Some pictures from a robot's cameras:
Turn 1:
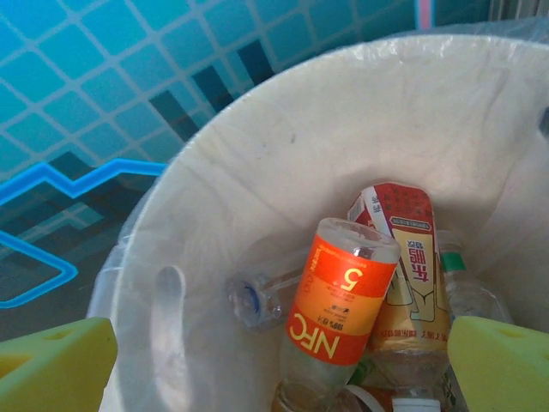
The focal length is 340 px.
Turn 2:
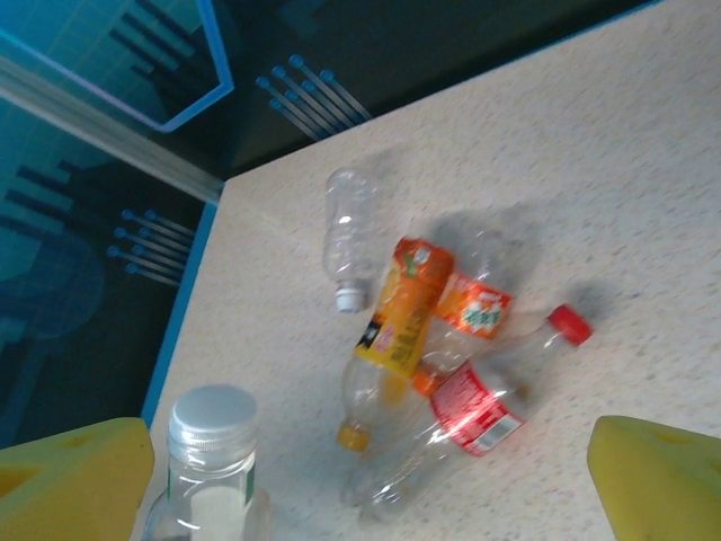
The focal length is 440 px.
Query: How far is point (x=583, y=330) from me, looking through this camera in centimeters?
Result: 30.8 cm
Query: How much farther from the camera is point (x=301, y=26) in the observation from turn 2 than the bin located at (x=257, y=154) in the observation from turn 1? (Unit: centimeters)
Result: 26.6 cm
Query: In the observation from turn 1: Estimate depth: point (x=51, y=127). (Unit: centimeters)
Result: 27.9 cm
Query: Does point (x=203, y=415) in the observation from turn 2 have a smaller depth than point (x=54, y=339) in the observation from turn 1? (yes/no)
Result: no
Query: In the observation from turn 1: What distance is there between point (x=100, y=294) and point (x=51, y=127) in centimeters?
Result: 18.1 cm
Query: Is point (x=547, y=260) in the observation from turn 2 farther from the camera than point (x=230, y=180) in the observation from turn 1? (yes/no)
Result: yes
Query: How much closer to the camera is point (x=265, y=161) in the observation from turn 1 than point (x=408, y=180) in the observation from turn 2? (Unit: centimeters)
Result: 27.3 cm
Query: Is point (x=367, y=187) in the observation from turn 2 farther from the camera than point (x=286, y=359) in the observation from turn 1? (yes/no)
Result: yes
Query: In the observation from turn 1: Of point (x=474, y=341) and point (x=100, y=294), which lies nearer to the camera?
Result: point (x=474, y=341)
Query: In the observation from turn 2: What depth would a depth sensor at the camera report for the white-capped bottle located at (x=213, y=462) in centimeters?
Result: 19.0 cm
